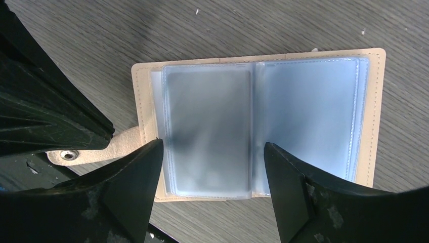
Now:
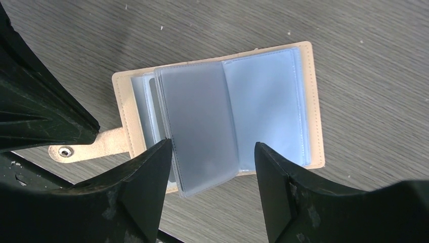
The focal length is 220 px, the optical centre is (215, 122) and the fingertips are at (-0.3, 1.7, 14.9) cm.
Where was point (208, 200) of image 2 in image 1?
[231, 217]
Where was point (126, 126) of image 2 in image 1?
[142, 125]
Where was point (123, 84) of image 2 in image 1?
[142, 77]
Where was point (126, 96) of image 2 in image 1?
[144, 91]
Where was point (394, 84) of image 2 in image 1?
out of view
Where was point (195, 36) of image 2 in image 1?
[238, 25]
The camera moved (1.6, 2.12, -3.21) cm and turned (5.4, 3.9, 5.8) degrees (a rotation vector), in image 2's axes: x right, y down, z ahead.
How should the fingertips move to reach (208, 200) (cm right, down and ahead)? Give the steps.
Match in image 1: (231, 217)
Lens distortion: small
Corrected for the turn = (231, 217) rotated by (-5.4, -3.9, -5.8) degrees = (227, 241)
Shift in y = 241 − 200 = 41 px
Pixels from centre = 241 − 122 = 119 px
Depth = (focal length × move down − pixels from centre × move ahead) / shift = (220 × 2.12 − 119 × (-3.21)) / 41 = (466.4 − (-381.99)) / 41 = 848.39 / 41 = 20.7 cm
Right of the camera = (x − centre x) × depth / focal length = (208 − 215) × 20.7 / 220 = -0.7 cm
Down from the camera = (y − centre y) × depth / focal length = (200 − 122) × 20.7 / 220 = 7.3 cm
From the fingertips = (right, down, depth) − fingertips = (-0.7, 7.3, 20.7) − (-0.3, 1.7, 14.9) = (-0.4, 5.6, 5.8) cm
Between the fingers? no
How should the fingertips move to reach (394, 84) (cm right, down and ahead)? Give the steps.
Match in image 1: out of view, so can't triangulate
Estimated depth ≈ 17.2 cm
Right of the camera ≈ 14.2 cm
Down from the camera ≈ -3.0 cm
From the fingertips = (right, down, depth) − fingertips = (14.2, -3.0, 17.2) − (-0.3, 1.7, 14.9) = (14.5, -4.7, 2.3) cm
Between the fingers? no
